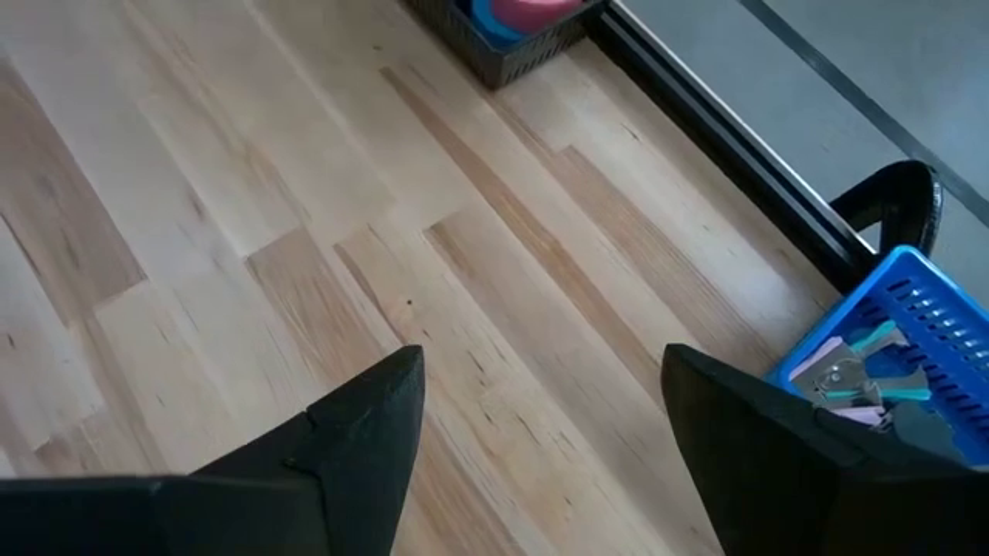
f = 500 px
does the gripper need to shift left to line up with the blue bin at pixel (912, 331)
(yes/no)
no
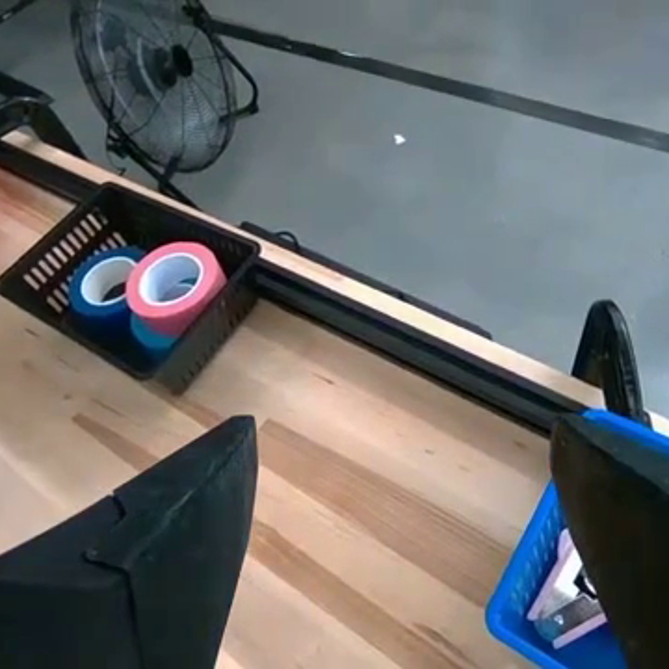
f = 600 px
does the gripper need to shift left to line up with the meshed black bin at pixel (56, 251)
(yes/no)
yes
